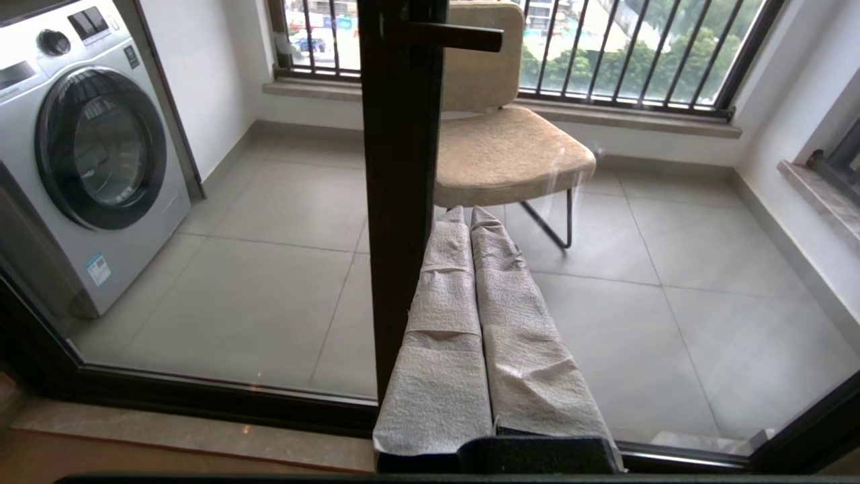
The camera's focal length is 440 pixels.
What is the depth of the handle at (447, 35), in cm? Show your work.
Real span ≈ 11.6 cm
Edge pixels: (384, 30), (503, 41)
Span in pixels = √((503 - 384)² + (41 - 30)²) = 120 px
Depth = focal length × real span / span in pixels = 440 × 11.6 / 120 = 42.5 cm
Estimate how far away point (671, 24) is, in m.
1.882
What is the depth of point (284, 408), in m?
1.165
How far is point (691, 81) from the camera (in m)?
2.055
